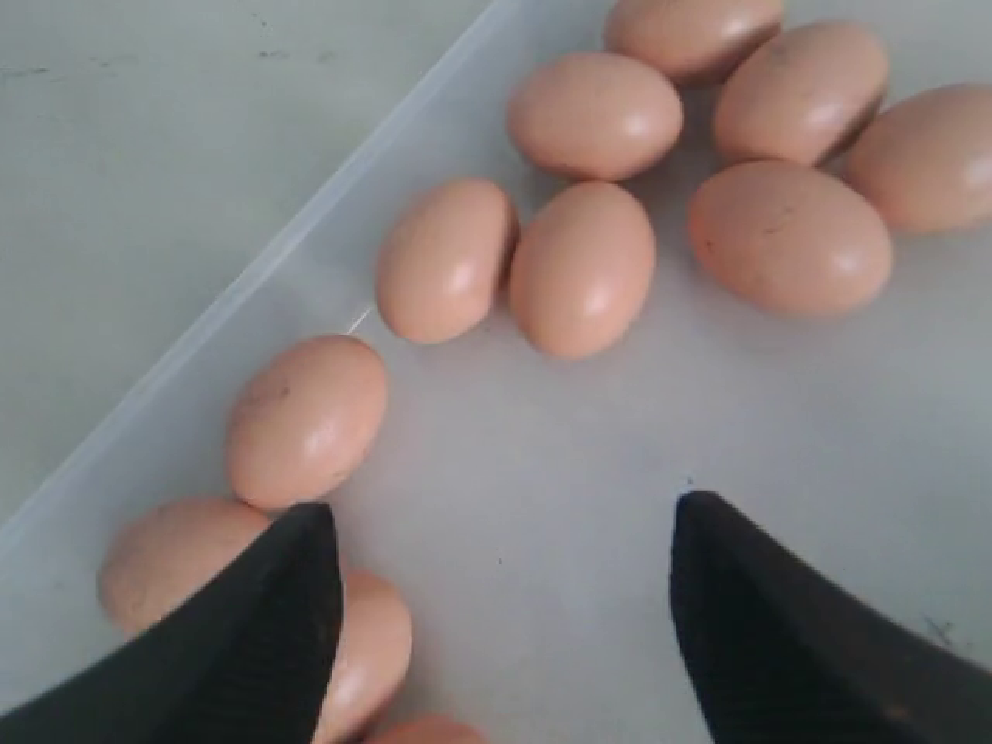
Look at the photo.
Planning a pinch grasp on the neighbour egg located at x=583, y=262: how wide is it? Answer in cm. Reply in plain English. Close to 4.1 cm.
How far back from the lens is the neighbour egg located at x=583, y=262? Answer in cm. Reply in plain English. 22.1 cm.
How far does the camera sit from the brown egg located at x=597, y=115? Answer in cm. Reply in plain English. Approximately 24.2 cm.
